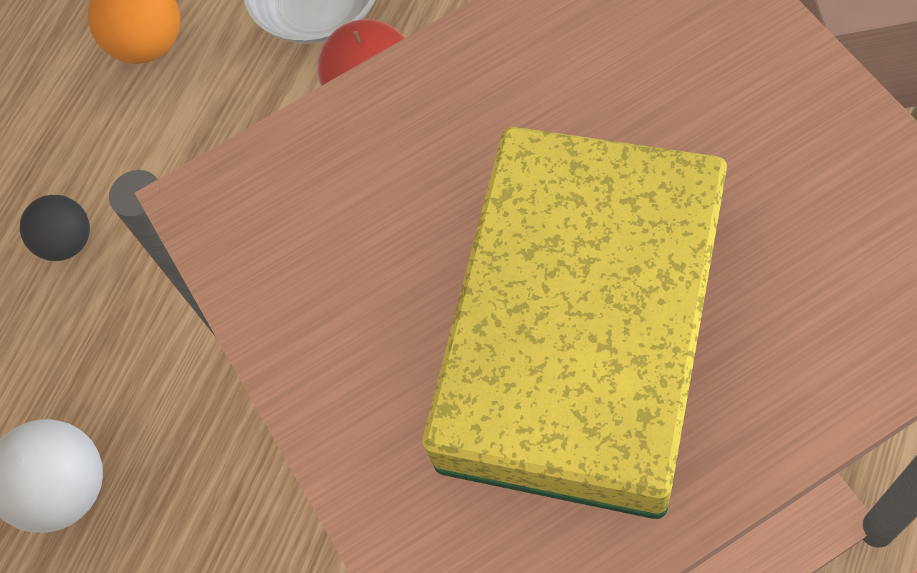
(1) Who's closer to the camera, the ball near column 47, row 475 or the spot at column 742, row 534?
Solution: spot at column 742, row 534
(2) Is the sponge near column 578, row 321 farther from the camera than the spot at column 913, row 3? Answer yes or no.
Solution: No
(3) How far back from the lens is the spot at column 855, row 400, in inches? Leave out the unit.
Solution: 13.9
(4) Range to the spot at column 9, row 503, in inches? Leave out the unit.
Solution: 25.5
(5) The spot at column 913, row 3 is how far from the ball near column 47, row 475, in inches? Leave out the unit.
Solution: 21.7
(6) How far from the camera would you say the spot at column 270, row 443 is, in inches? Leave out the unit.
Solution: 27.7
